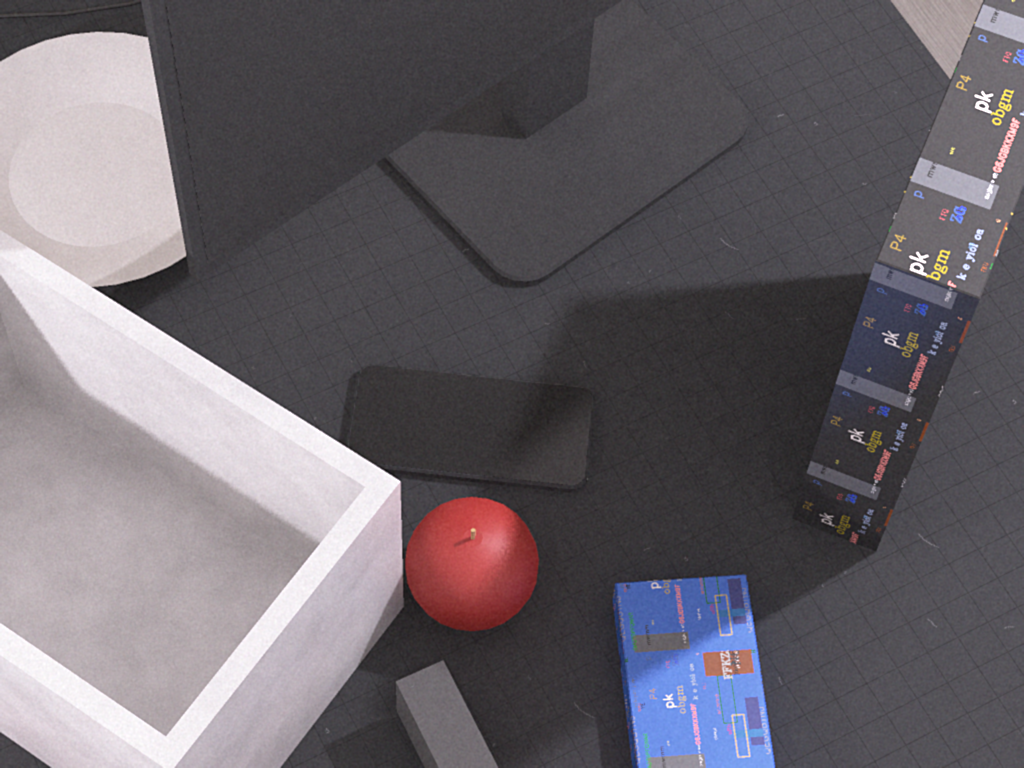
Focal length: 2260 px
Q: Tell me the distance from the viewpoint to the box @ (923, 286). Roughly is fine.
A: 1.1 m
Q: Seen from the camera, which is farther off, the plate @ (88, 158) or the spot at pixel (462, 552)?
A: The plate @ (88, 158)
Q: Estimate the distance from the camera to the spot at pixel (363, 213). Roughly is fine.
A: 1.5 m
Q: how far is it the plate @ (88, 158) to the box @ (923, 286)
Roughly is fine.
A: 0.6 m
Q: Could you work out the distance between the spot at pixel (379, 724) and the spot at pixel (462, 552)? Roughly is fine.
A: 0.1 m
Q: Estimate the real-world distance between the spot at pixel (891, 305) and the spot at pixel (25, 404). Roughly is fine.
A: 0.6 m
